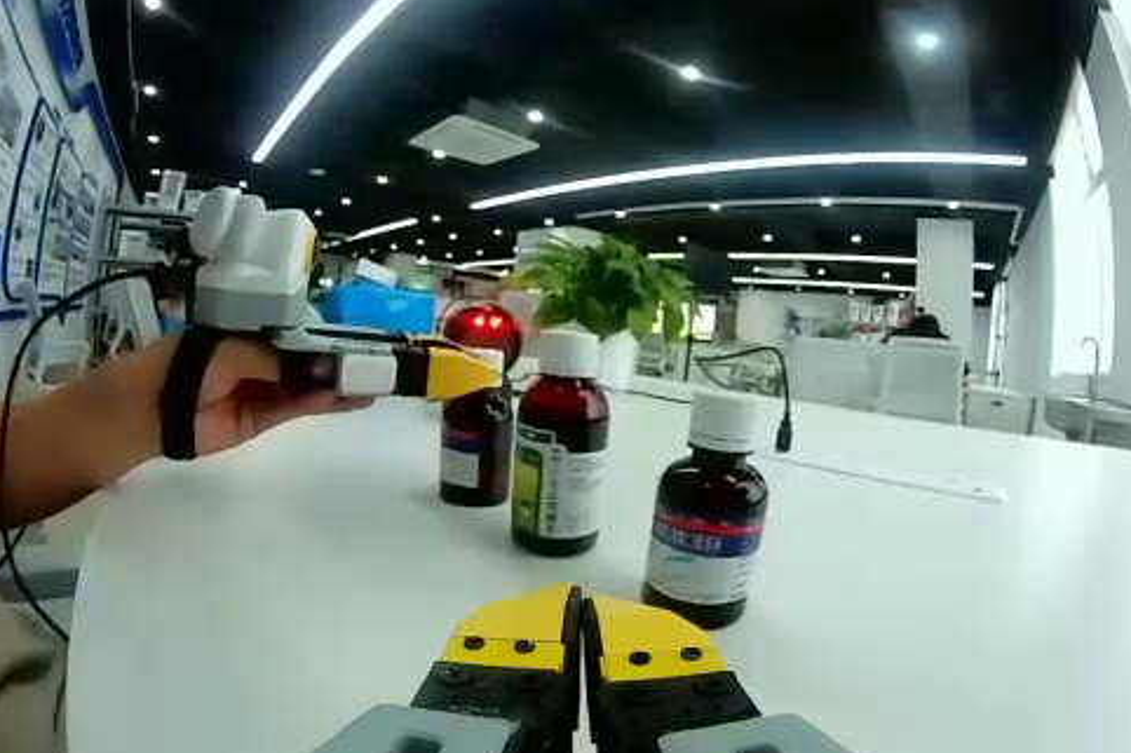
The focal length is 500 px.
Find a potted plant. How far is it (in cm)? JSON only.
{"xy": [606, 289], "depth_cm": 95.8}
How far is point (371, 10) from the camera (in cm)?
219.0
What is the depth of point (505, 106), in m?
3.695
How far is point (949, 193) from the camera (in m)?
3.829
